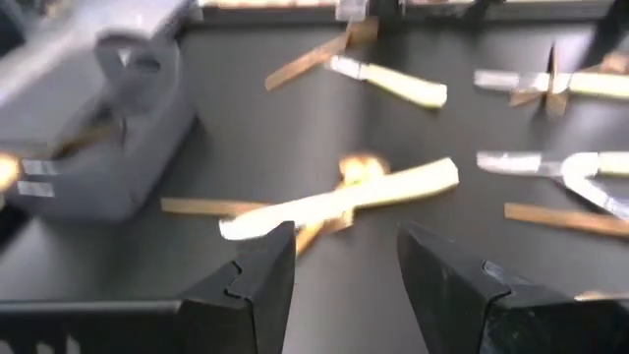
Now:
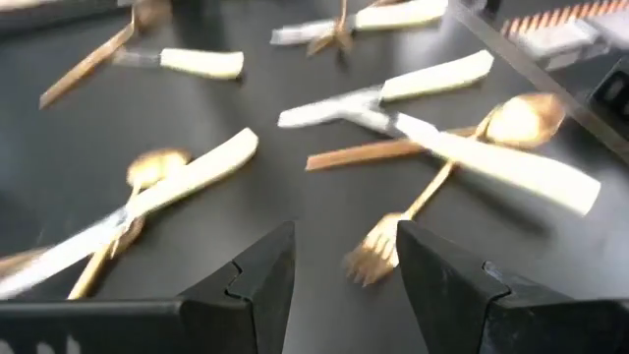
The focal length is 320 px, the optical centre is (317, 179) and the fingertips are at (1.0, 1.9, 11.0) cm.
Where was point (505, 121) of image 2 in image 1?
out of view
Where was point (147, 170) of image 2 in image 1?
[354, 168]
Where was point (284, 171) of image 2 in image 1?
[480, 210]
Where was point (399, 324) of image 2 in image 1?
out of view
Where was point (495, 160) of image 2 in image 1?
out of view
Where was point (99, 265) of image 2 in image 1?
[308, 238]
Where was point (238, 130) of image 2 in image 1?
[438, 157]
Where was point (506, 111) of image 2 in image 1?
out of view
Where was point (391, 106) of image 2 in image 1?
[607, 180]
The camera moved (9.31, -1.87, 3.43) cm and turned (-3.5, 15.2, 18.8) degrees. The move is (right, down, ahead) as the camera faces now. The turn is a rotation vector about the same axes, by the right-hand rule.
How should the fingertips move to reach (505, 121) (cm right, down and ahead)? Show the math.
In image 1: out of view, so can't triangulate
Estimated depth ≈ 27.1 cm
Right of the camera ≈ 16.1 cm
Down from the camera ≈ -5.0 cm
From the fingertips = (right, down, depth) − fingertips = (16.1, -5.0, 27.1) − (1.0, 1.9, 11.0) = (15.1, -6.9, 16.1) cm
If I closed now, would that point be between the fingertips? no
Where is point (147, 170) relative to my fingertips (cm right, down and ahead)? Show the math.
In image 1: (354, 168)
Lens distortion: small
Corrected for the turn = (354, 168) rotated by (3.5, -15.2, -18.8) degrees = (261, 151)
Parallax in x = 261 − 147 = 114 px
Pixels from centre = 261 − 317 = -56 px
Depth = (focal length × move right − pixels from centre × move ahead) ÷ parallax = (320 × 9.31 − (-56) × 3.43) ÷ 114 = (2979.2 − (-192.08)) ÷ 114 = 3171.28 ÷ 114 = 27.8 cm
Right of the camera = (x − centre x) × depth ÷ focal length = (147 − 317) × 27.8 ÷ 320 = -14.8 cm
Down from the camera = (y − centre y) × depth ÷ focal length = (170 − 179) × 27.8 ÷ 320 = -0.8 cm
From the fingertips = (right, down, depth) − fingertips = (-14.8, -0.8, 27.8) − (1.0, 1.9, 11.0) = (-15.8, -2.7, 16.8) cm
If I closed now, would that point be between the fingertips? no
